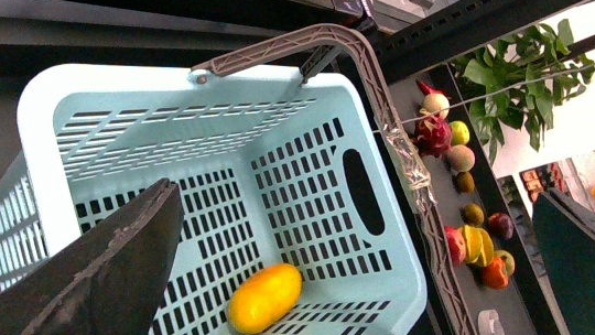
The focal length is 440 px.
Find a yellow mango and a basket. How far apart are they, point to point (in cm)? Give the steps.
Yellow mango: at (263, 298), depth ≈ 48.8 cm
Basket: at (327, 120), depth ≈ 54.5 cm
Difference across the image ≈ 21.0 cm
Depth difference = 54.5 − 48.8 = 5.7 cm
Total distance = √(difference across the image² + depth difference²) = √(21.0² + 5.7²) = 21.8 cm
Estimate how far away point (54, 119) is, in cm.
26.9
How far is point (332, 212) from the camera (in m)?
0.55
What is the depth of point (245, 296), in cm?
48.7
